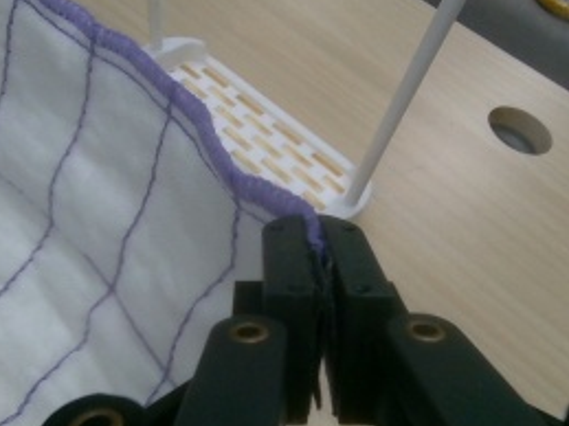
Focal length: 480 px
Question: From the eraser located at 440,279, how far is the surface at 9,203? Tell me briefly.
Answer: No eraser in view, so I can't say.

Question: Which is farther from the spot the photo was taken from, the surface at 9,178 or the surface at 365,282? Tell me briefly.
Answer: The surface at 9,178, I'd say.

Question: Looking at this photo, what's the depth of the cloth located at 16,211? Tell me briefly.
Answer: Roughly 23.6 cm from the viewpoint.

